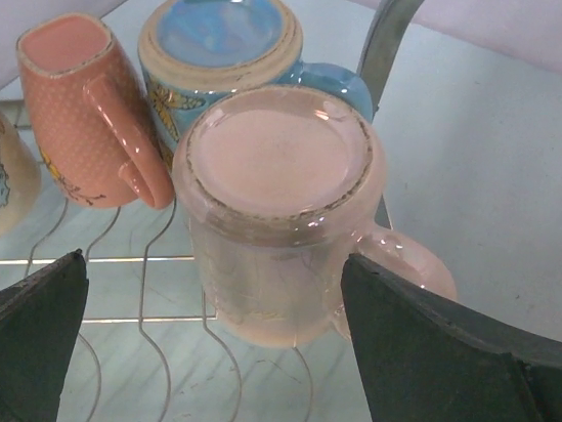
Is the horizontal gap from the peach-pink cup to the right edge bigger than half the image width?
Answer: yes
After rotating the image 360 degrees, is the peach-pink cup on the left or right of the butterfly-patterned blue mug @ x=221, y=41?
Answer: left
